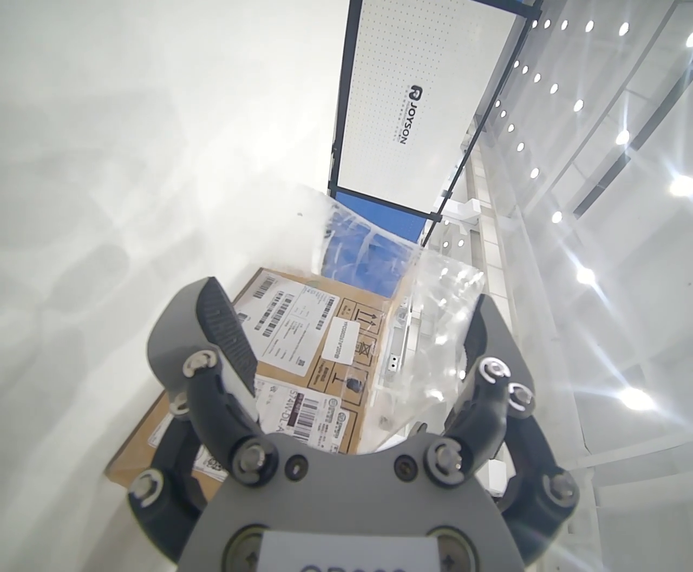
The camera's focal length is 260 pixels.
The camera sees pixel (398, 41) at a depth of 161.3 centimeters.
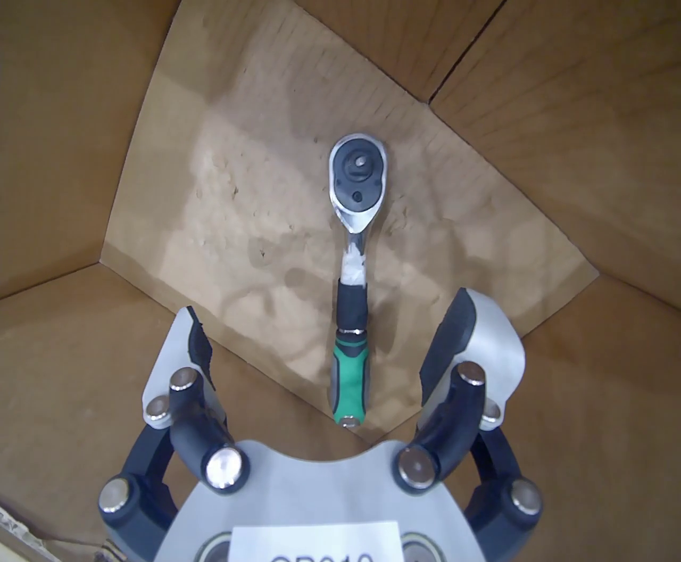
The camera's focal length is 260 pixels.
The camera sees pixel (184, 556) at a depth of 5.0 centimeters.
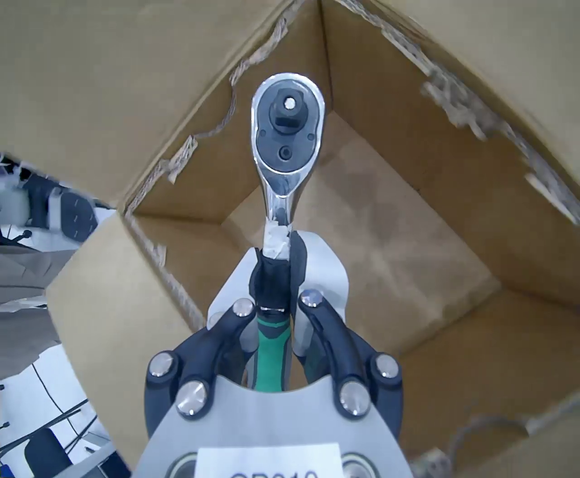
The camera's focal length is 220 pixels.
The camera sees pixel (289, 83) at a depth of 10.2 centimeters.
